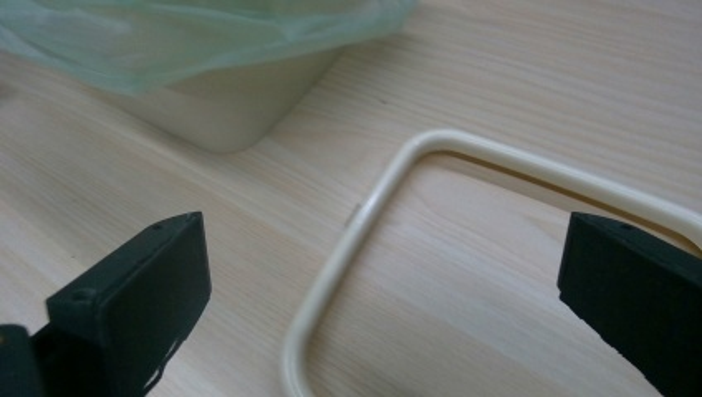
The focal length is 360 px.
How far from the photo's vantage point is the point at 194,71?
0.531 feet

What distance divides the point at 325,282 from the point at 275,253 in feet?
0.099

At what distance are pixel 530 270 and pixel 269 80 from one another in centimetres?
17.0

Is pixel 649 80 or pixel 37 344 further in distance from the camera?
pixel 649 80

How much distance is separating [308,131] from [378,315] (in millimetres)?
120

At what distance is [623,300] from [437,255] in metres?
0.103

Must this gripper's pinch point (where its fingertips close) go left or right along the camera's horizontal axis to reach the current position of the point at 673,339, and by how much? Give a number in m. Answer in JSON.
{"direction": "right", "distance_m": 0.050}

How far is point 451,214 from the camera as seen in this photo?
188mm

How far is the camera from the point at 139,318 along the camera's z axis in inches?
2.48

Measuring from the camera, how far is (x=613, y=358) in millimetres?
147

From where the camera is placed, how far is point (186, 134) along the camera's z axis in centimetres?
21.6

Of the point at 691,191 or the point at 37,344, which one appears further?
the point at 691,191

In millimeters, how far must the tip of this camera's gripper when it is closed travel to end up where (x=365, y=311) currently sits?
69

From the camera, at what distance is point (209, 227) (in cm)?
19.3

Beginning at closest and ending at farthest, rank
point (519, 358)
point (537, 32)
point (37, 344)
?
1. point (37, 344)
2. point (519, 358)
3. point (537, 32)

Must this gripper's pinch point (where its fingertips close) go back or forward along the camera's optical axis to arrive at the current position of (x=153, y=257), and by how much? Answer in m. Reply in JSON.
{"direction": "back", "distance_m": 0.045}

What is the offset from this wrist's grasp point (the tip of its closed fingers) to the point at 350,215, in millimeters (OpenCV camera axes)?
(-9, 3, 79)

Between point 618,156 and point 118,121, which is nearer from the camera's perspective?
point 618,156

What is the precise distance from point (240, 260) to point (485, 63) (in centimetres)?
20.7

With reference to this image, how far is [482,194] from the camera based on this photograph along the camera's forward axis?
193 millimetres

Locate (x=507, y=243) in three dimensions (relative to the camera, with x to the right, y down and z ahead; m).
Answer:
(0.078, 0.023, 0.177)

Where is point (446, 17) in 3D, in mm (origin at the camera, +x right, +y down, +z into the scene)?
(76, -143, 283)

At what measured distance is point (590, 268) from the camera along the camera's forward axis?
0.083m

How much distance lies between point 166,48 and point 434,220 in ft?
0.492

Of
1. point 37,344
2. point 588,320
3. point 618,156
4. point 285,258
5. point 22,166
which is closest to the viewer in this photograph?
point 37,344

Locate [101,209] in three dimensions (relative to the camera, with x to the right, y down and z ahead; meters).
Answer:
(-0.141, 0.006, 0.203)

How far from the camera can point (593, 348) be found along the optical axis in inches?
5.90
